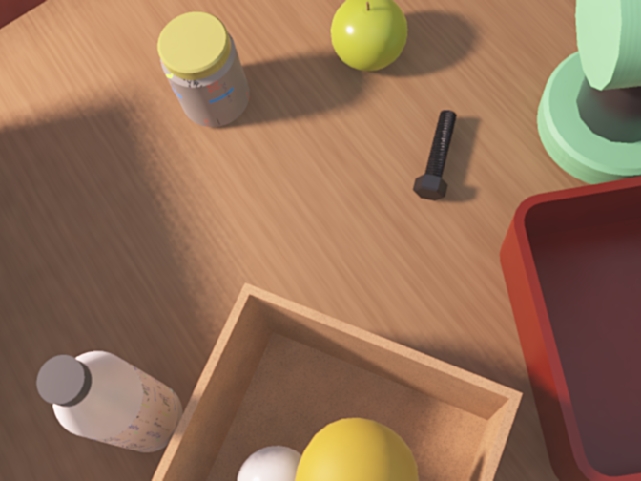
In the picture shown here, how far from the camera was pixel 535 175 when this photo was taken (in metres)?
0.671

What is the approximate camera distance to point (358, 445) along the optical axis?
45.9 cm

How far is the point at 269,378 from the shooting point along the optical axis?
626 millimetres

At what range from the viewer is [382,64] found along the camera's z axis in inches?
27.17

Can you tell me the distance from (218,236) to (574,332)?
313 millimetres

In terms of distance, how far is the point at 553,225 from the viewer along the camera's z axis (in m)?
0.631

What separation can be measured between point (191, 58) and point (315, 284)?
8.59 inches

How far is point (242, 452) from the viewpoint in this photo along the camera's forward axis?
1.991 feet

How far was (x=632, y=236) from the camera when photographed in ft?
2.104

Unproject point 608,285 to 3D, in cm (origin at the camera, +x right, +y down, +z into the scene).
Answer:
(23.6, 3.7, 62.9)

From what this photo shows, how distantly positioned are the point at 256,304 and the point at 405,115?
0.253 metres

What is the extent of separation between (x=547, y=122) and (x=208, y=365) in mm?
356

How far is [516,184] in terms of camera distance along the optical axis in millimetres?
669

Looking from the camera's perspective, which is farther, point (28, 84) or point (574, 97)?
point (28, 84)

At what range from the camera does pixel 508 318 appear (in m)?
0.629

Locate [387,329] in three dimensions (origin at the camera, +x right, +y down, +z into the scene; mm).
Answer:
(56, 75, 635)

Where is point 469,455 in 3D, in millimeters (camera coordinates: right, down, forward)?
(116, 167, 592)

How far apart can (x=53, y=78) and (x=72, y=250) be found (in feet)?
0.619

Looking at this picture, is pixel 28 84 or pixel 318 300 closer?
pixel 318 300

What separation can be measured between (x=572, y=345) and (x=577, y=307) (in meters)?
0.032
